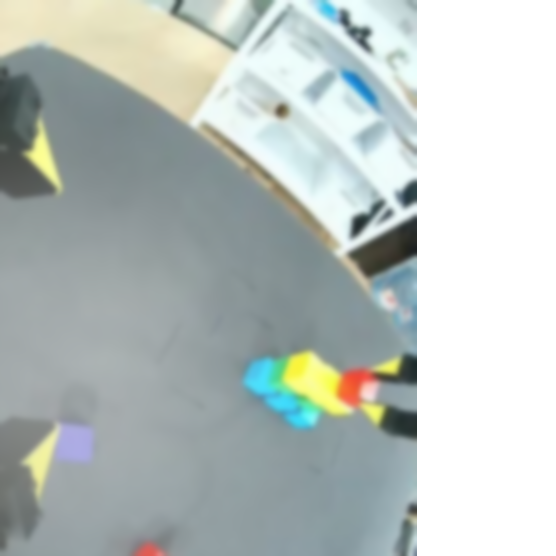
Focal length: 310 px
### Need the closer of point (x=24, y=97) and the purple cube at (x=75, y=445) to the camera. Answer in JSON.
{"answer": "point (x=24, y=97)"}

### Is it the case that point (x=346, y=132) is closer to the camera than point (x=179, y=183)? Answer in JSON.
{"answer": false}

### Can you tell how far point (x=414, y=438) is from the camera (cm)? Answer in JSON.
{"answer_cm": 19.4}

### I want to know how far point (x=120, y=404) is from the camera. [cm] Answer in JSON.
{"answer_cm": 25.9}

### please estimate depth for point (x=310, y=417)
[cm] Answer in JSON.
{"answer_cm": 32.8}

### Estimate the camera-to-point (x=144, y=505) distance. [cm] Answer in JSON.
{"answer_cm": 23.0}

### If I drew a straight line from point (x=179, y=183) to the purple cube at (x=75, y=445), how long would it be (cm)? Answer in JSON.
{"answer_cm": 33.0}

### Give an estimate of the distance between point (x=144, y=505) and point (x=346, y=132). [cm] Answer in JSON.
{"answer_cm": 153.9}

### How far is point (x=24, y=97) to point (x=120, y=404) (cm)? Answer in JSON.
{"answer_cm": 26.1}

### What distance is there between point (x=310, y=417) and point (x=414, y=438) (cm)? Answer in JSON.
{"answer_cm": 14.9}

